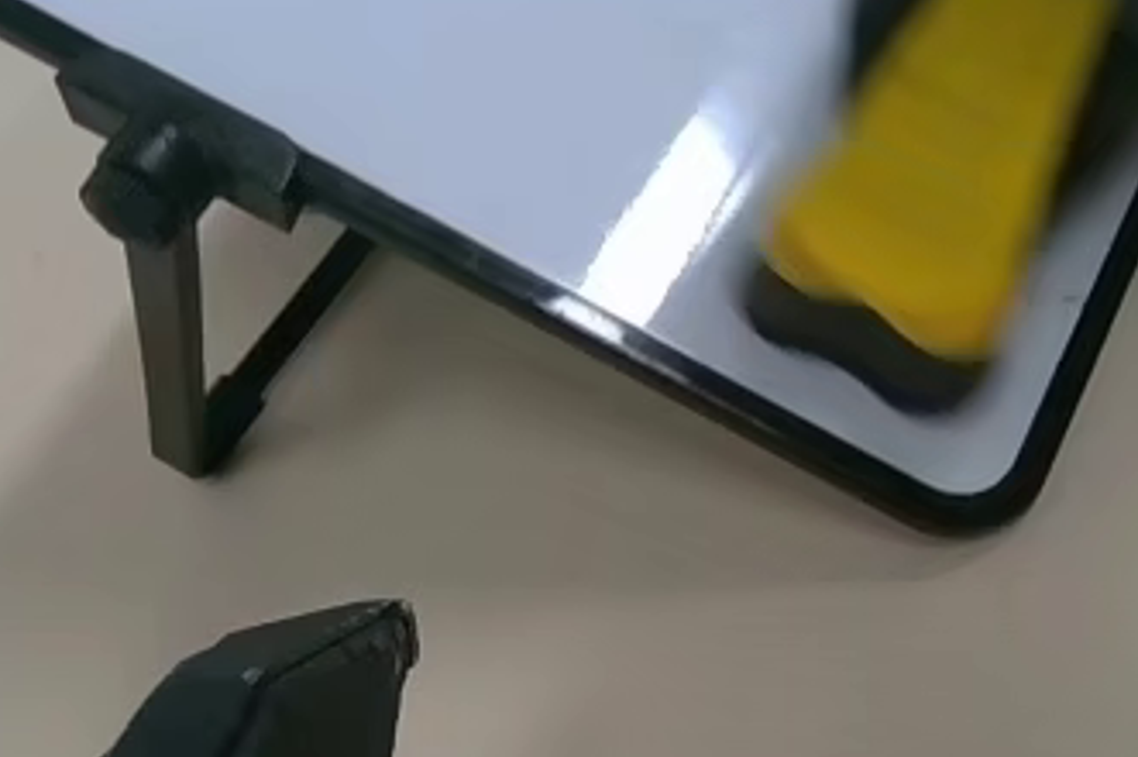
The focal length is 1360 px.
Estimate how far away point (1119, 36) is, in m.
0.187
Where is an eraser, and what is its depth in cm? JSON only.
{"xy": [947, 135], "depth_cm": 17.4}
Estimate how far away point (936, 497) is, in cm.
17.9
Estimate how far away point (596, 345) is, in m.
0.179
